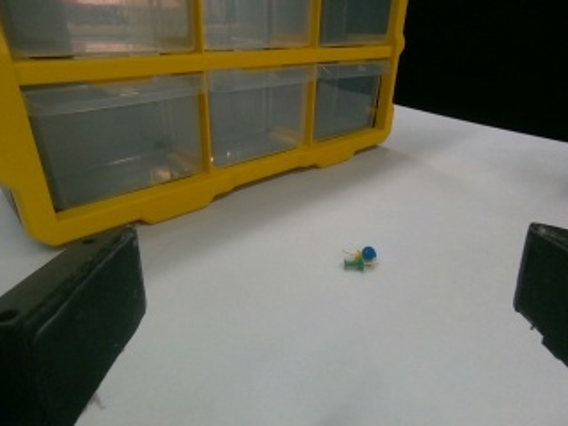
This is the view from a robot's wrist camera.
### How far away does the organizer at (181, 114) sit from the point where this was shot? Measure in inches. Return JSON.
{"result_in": 11.7}

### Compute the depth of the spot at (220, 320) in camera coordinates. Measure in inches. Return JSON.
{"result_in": 8.5}

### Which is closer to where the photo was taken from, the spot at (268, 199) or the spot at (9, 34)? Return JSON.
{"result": "spot at (9, 34)"}

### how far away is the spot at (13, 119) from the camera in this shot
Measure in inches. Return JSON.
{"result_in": 8.4}

